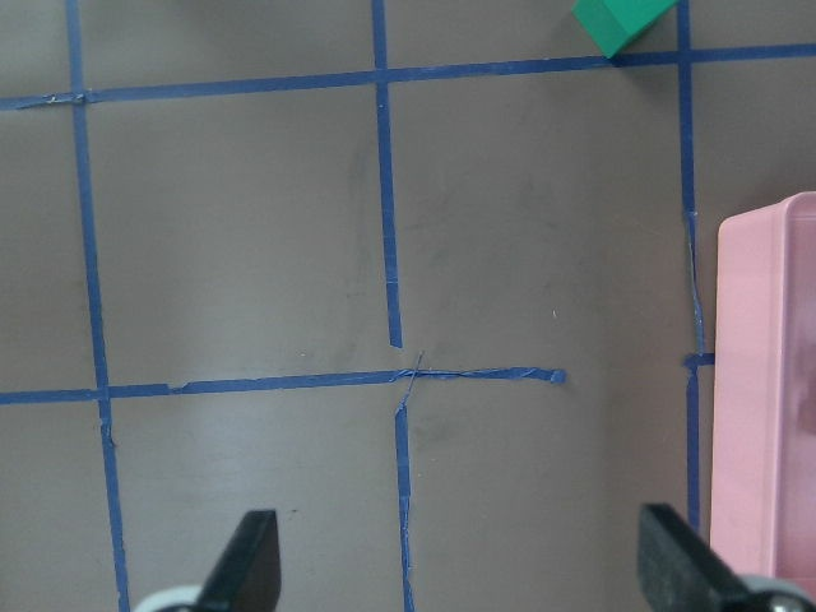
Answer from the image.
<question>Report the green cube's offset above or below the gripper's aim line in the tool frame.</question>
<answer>Estimate: 231 millimeters up.</answer>
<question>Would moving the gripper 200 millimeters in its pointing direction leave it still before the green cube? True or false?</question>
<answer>True.</answer>
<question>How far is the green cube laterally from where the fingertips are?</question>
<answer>129 millimeters right or so.</answer>
